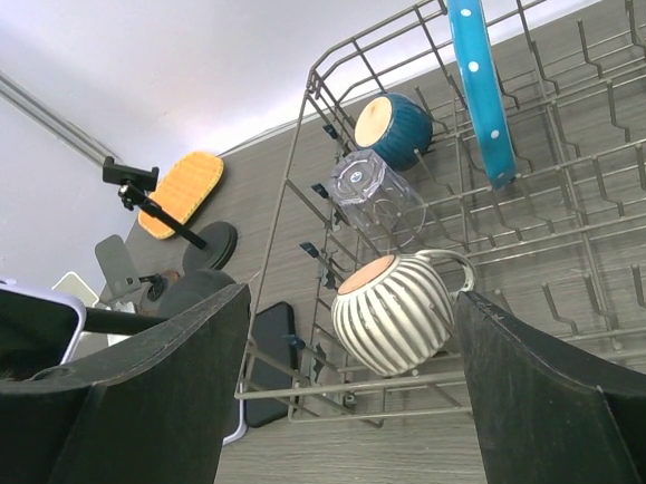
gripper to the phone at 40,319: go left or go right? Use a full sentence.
In this image, the phone at 40,319 sits on the gripper's left.
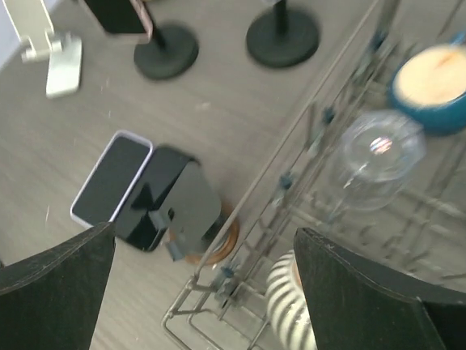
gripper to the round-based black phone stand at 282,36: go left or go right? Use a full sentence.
In this image, the round-based black phone stand at 282,36 sits on the gripper's right.
